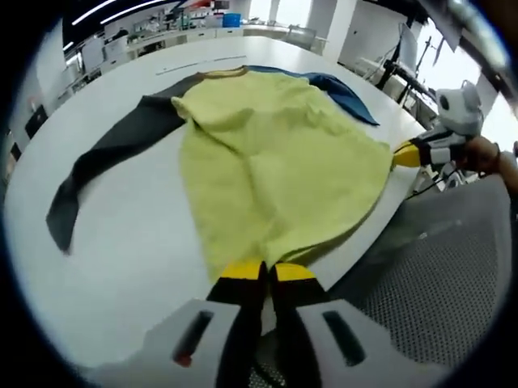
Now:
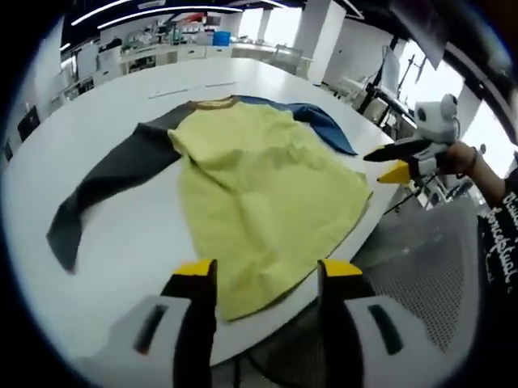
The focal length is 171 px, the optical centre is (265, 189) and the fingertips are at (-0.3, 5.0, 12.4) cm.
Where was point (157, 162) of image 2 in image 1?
[160, 129]
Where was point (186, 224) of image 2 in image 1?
[185, 191]
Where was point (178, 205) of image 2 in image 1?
[178, 171]
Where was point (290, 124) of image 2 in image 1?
[306, 88]
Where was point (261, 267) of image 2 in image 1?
[268, 238]
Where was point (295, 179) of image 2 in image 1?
[311, 142]
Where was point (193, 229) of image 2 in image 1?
[192, 196]
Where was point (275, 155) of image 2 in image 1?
[289, 117]
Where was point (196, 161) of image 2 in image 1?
[200, 124]
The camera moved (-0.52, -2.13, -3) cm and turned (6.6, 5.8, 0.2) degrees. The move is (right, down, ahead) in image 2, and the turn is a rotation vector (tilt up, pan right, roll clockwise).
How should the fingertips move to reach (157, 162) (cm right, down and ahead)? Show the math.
Same point in image 1: (160, 129)
Lens distortion: too large to triangulate
Depth by eye ≈ 22.2 cm
Right of the camera ≈ -16.6 cm
Down from the camera ≈ -4.2 cm
From the fingertips = (right, down, depth) − fingertips = (-16.6, -4.2, 22.2) − (-0.3, 5.0, 12.4) = (-16.3, -9.2, 9.8) cm
Between the fingers? no
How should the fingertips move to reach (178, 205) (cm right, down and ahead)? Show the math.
Same point in image 1: (178, 171)
Lens distortion: small
Without the rotation = (178, 171) rotated by (-6.6, -5.8, -0.2) degrees = (155, 191)
Shift in x = 155 − 178 = -23 px
Pixels from centre = 155 − 265 = -110 px
Depth = (focal length × move right − pixels from centre × move ahead) / shift = (171 × (-0.52) − (-110) × (-3)) / (-23) = (-88.92 − 330) / (-23) = -418.92 / (-23) = 18.2 cm
Right of the camera ≈ -10.3 cm
Down from the camera ≈ 1.9 cm
From the fingertips = (right, down, depth) − fingertips = (-10.3, 1.9, 18.2) − (-0.3, 5.0, 12.4) = (-10.0, -3.1, 5.8) cm
Between the fingers? no
